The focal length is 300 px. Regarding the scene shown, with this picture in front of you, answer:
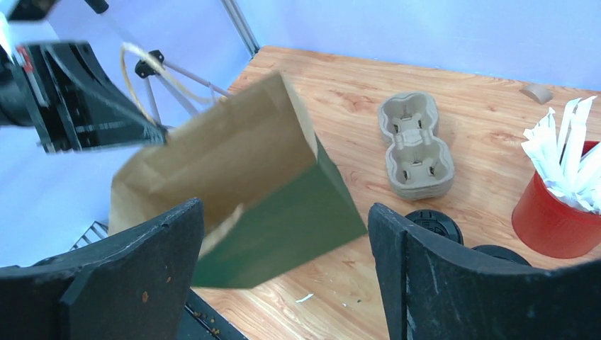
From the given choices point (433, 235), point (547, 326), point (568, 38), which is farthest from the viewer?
point (568, 38)

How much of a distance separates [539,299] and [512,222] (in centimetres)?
55.0

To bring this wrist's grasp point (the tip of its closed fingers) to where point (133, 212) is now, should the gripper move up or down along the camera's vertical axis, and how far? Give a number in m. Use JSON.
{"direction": "down", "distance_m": 0.029}

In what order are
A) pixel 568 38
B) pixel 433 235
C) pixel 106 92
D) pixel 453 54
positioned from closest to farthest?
pixel 433 235, pixel 106 92, pixel 568 38, pixel 453 54

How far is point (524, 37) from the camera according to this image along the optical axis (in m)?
0.561

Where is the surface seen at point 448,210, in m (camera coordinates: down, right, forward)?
(0.074, 0.269, 0.537)

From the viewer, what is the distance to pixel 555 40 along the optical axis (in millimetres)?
539

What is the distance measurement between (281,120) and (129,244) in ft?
0.716

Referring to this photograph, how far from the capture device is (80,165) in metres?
0.749

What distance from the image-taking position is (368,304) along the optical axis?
0.501m

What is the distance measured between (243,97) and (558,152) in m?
0.358

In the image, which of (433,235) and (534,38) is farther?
(534,38)

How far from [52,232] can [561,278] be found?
0.970 metres

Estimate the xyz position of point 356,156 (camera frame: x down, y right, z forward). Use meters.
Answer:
(-0.026, 0.129, 0.662)

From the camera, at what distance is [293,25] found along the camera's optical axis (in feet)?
2.858

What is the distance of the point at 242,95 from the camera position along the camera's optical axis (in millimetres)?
297

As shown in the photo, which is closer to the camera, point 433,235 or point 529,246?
point 433,235

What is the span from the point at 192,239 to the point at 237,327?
49.8 cm

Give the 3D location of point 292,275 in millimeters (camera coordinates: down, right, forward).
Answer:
(200, -10, 569)

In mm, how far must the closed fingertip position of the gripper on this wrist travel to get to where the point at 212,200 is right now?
200

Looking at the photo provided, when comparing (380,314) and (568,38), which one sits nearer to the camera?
(380,314)

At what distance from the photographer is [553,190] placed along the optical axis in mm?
319

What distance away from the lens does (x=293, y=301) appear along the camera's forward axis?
21.38 inches

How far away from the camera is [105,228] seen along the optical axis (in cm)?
81.0

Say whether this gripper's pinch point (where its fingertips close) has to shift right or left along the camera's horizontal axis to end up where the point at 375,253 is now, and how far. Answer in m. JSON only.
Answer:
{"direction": "right", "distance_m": 0.040}

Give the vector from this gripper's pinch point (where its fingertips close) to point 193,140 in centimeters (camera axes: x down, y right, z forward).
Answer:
(-4.7, -10.2, 16.6)

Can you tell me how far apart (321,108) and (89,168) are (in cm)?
61.0
